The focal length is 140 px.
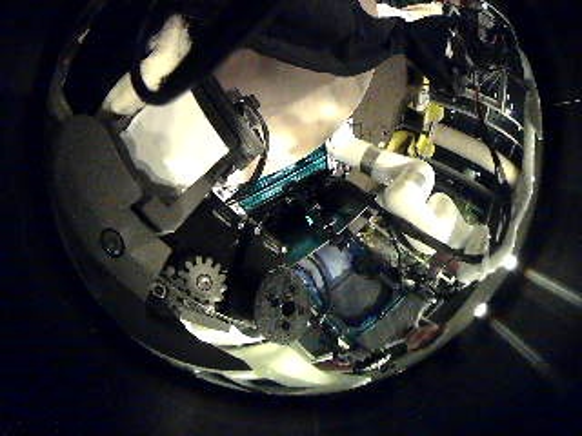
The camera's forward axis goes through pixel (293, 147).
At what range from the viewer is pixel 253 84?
0.730ft

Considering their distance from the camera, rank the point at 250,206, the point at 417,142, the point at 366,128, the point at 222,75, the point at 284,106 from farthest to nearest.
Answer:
1. the point at 417,142
2. the point at 366,128
3. the point at 250,206
4. the point at 284,106
5. the point at 222,75

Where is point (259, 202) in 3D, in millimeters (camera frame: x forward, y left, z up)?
(399, 104, -171)

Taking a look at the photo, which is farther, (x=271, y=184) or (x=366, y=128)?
(x=366, y=128)

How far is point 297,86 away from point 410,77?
3270mm

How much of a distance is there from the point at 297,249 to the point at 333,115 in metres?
0.359

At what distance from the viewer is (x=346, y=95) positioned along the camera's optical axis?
34.2 centimetres

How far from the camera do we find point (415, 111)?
7.498 feet

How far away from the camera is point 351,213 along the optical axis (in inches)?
13.76

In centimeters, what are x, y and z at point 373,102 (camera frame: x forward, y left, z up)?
(165.3, -109.4, 60.4)

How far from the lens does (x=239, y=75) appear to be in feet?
0.671

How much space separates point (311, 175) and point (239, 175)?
27.6 cm

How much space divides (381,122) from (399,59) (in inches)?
47.62

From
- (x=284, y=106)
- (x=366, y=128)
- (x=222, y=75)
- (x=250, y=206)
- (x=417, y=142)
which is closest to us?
(x=222, y=75)

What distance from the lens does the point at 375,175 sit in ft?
1.100

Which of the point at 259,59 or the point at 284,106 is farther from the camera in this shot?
the point at 284,106

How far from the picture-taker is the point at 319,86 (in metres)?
0.291

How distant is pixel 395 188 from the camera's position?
0.763ft

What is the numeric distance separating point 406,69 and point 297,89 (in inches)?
119.26

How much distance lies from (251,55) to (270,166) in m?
0.223

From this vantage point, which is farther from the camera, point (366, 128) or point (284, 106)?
point (366, 128)

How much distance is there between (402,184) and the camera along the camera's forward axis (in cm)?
22.4

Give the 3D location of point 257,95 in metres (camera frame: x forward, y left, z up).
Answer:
(0.233, 0.064, 0.093)
